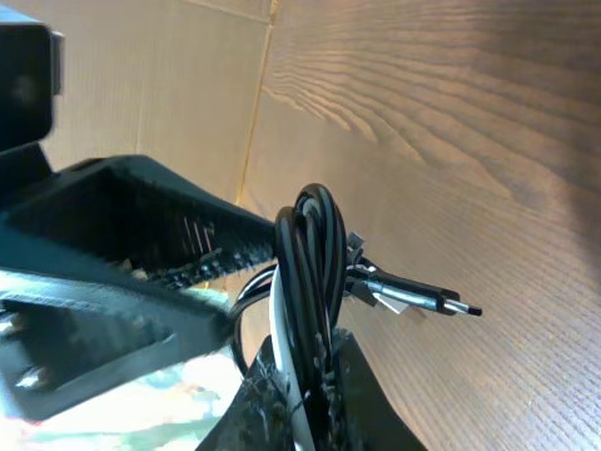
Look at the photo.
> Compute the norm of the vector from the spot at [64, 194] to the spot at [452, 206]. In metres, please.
Around 0.222 m.
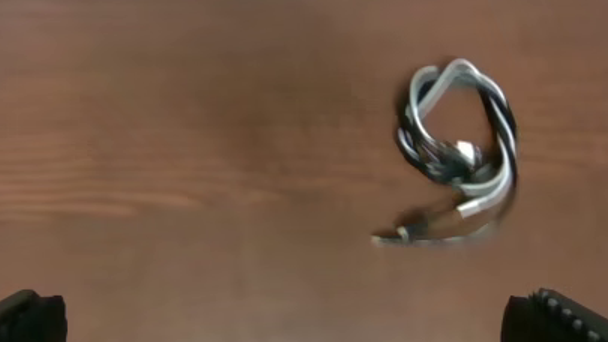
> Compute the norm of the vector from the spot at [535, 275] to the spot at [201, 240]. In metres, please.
Around 0.286 m.
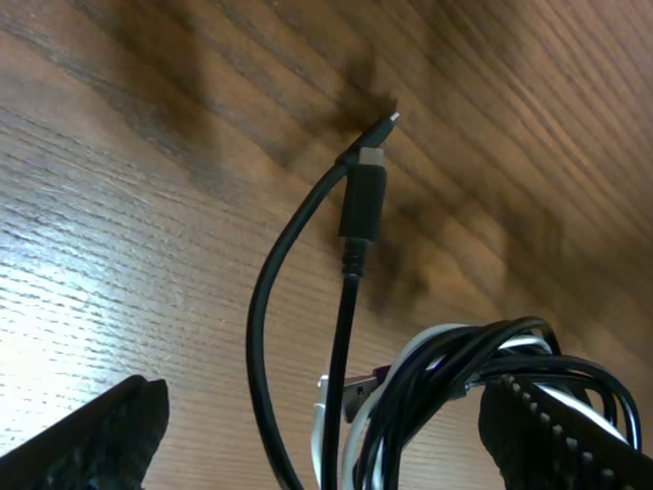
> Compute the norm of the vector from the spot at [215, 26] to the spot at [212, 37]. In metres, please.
Around 0.003 m.
